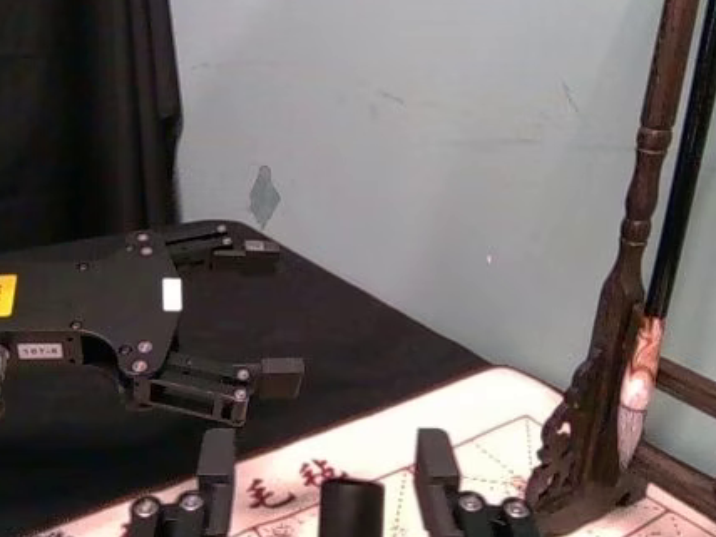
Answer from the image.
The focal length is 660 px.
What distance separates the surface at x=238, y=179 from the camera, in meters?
The surface at x=238, y=179 lies at roughly 0.759 m from the camera.
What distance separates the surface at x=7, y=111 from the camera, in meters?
The surface at x=7, y=111 lies at roughly 0.760 m from the camera.
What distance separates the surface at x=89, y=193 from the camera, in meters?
The surface at x=89, y=193 lies at roughly 0.850 m from the camera.
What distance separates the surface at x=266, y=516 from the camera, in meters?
The surface at x=266, y=516 lies at roughly 0.348 m from the camera.
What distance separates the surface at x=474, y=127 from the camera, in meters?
The surface at x=474, y=127 lies at roughly 0.482 m from the camera.
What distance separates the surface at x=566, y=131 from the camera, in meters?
The surface at x=566, y=131 lies at roughly 0.426 m from the camera.
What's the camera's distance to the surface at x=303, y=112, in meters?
The surface at x=303, y=112 lies at roughly 0.634 m from the camera.
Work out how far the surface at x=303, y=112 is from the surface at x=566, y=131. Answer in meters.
A string stretched from the surface at x=303, y=112 to the surface at x=566, y=131 would measure 0.285 m.
